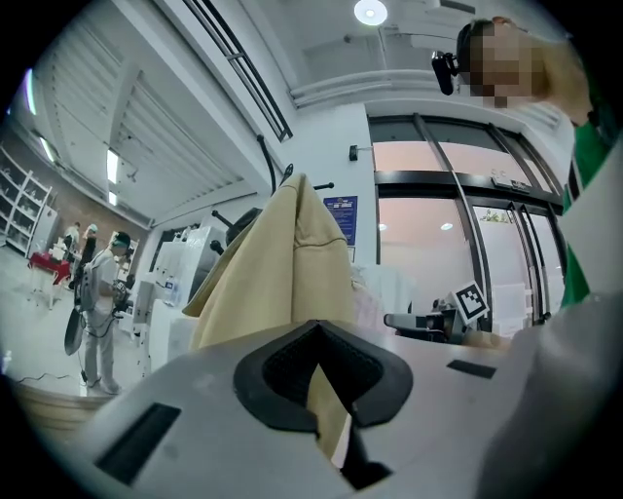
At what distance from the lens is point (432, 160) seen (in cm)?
142.9

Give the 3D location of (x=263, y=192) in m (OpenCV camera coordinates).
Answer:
(-0.582, -0.656, 1.585)

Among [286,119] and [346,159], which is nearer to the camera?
[346,159]

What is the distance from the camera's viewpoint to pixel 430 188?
124.7 cm

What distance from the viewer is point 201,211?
2169 mm

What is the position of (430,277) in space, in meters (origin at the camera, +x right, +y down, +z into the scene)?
(0.997, 0.238, 1.052)

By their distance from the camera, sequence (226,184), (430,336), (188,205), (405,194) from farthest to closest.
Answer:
(188,205), (226,184), (405,194), (430,336)

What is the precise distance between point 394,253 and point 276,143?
1639 millimetres

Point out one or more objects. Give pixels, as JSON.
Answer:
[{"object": "tan coat", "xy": [282, 273]}]

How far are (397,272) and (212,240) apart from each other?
1266mm

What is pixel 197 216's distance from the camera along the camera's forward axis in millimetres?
2335

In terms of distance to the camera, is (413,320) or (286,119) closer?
(413,320)

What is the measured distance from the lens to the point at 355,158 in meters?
1.311

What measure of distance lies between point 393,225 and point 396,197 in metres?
0.356

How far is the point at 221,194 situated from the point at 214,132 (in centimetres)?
122.4

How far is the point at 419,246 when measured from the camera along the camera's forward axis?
117.7 cm

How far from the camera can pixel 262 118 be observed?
1.102m

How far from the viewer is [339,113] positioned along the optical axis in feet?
6.215
